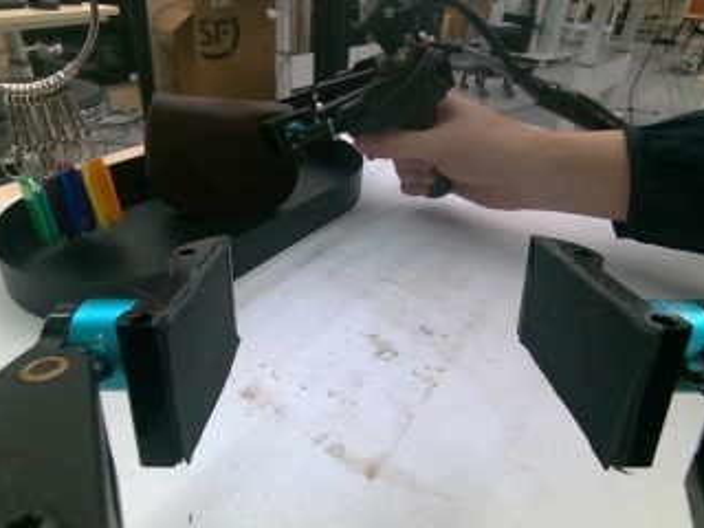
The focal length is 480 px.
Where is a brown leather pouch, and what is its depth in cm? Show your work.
Position in the image: (218, 174)
Opposite edges: (146, 154), (293, 154)
Apparent size = 293 - 146 = 147 px
Real size ≈ 10.3 cm
Depth = focal length * real size / apparent size = 480 * 10.3 / 147 = 33.6 cm
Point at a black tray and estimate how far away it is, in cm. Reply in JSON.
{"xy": [104, 267], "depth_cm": 31.0}
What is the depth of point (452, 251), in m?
0.35
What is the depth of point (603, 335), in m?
0.08
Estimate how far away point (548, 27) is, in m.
4.18
